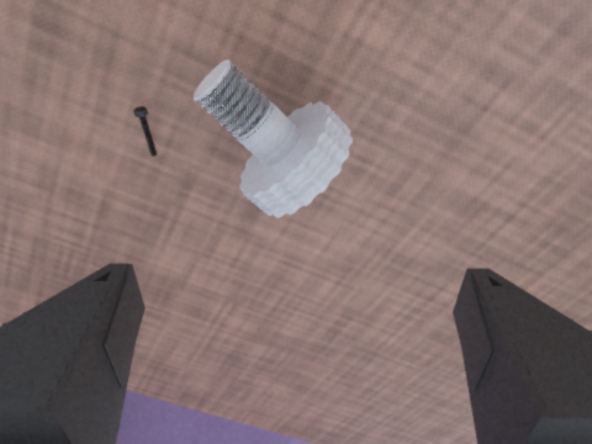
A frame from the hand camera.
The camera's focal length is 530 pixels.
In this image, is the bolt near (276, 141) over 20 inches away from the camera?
No.

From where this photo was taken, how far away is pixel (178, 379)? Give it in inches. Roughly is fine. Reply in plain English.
Measured from the camera, pixel (178, 379) is 15 inches away.

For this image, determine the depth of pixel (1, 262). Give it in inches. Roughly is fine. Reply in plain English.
Judging by eye, pixel (1, 262) is 12 inches from the camera.

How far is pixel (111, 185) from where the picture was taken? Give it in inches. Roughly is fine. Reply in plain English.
From the lens, pixel (111, 185) is about 10 inches away.

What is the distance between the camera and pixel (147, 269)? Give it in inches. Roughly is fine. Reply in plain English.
The distance from the camera to pixel (147, 269) comes out to 12 inches.

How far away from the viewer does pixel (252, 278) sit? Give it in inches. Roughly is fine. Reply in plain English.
The camera sees pixel (252, 278) at a depth of 12 inches.

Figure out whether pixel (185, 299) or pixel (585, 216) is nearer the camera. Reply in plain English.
From the camera's viewpoint, the closer of pixel (585, 216) and pixel (185, 299) is pixel (585, 216).

